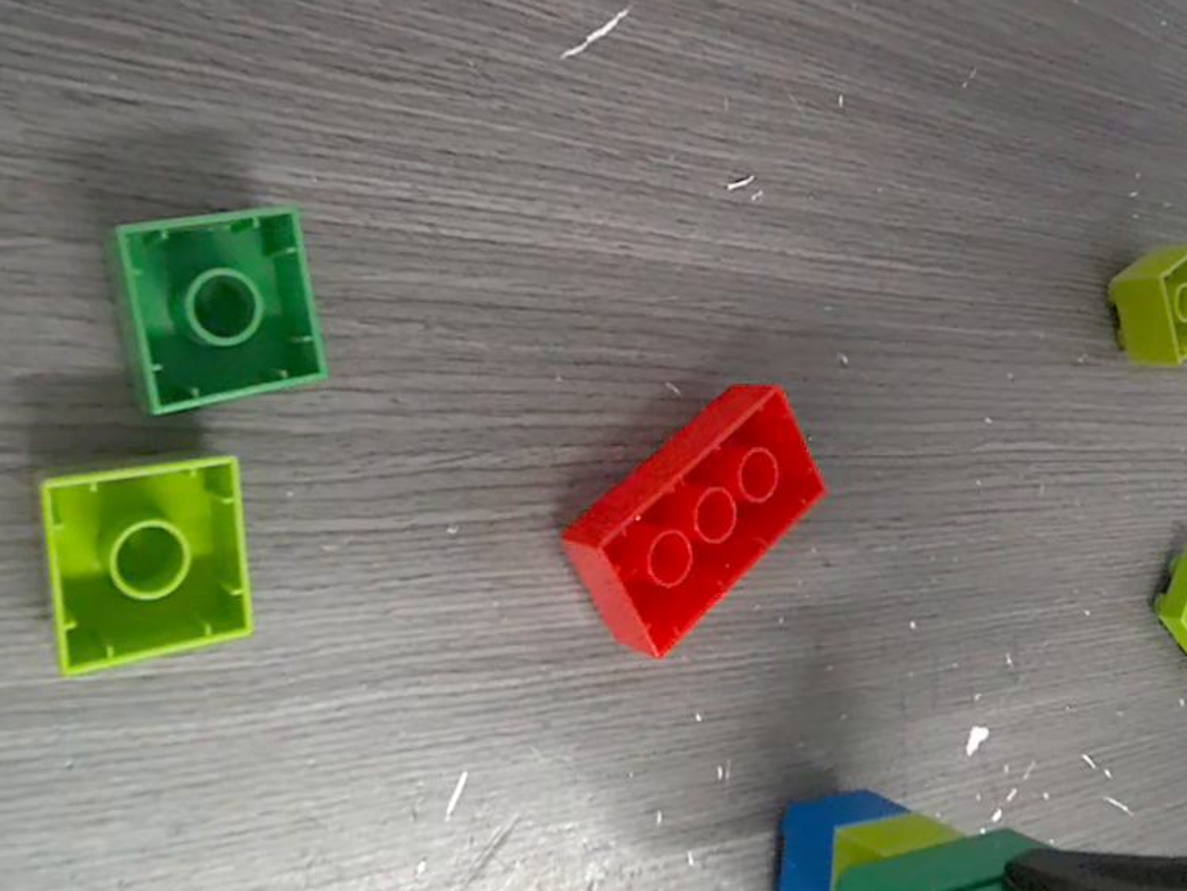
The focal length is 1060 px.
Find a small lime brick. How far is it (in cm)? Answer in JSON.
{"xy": [1168, 300], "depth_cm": 37.1}
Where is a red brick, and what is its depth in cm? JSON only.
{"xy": [694, 522], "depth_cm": 25.6}
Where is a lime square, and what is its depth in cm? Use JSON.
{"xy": [146, 563], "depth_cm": 19.3}
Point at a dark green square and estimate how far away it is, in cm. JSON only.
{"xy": [221, 309], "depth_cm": 20.1}
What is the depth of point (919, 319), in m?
0.330
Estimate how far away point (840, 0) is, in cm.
30.8
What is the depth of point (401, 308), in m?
0.236
